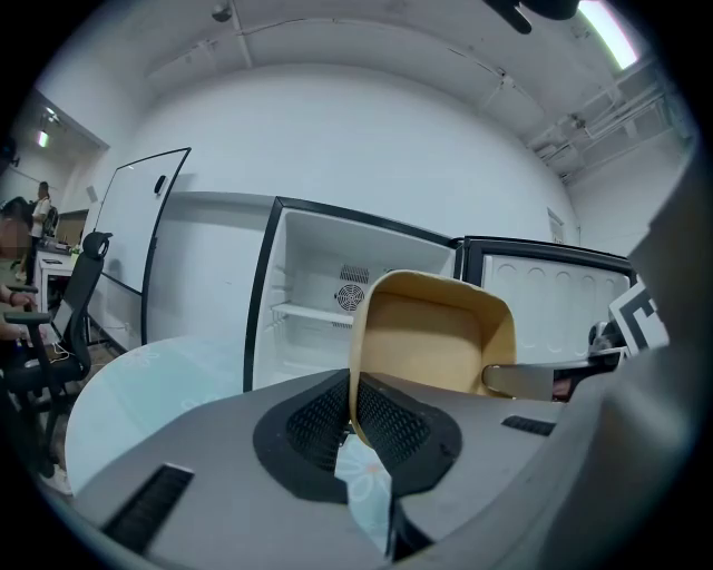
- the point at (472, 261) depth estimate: 0.293m
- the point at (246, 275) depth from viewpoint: 0.870m
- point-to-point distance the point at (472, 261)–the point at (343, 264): 0.353m
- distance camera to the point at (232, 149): 0.739m
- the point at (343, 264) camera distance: 0.520m
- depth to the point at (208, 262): 0.844m
